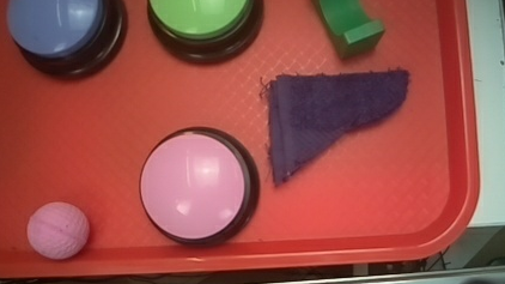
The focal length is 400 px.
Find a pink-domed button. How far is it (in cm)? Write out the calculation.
Position in the image: (198, 185)
Edges: (197, 130), (197, 245)
Size in pixels = 245 - 130 = 115 px
Physical size: about 7.8 cm
Depth = focal length * physical size / size in pixels = 400 * 7.8 / 115 = 27.1 cm
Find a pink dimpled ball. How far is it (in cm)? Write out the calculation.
Position in the image: (59, 228)
Edges: (37, 210), (80, 252)
Size in pixels = sqrt((80 - 37)^2 + (252 - 210)^2) = 60 px
Physical size: about 4.0 cm
Depth = focal length * physical size / size in pixels = 400 * 4.0 / 60 = 26.7 cm
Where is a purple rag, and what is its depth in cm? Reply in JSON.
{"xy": [327, 116], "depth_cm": 28.7}
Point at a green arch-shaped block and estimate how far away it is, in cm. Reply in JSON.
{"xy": [347, 7], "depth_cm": 28.5}
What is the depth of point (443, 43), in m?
0.30
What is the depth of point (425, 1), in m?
0.30
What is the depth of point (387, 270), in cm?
29.3
